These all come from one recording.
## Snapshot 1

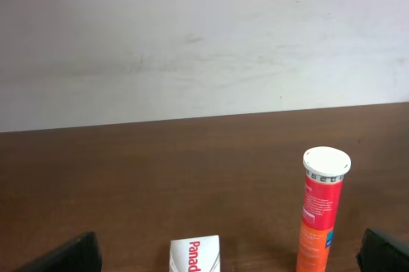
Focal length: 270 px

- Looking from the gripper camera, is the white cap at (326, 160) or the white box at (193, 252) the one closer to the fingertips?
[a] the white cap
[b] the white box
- [a]
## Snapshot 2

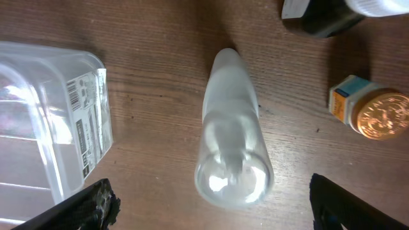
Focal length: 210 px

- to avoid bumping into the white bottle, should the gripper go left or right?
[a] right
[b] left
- [b]
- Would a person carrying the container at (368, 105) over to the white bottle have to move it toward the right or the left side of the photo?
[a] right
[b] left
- [b]
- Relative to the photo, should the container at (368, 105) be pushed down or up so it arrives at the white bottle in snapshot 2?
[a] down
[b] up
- [a]
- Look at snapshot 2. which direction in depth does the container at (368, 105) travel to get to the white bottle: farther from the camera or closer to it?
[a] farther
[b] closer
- [b]
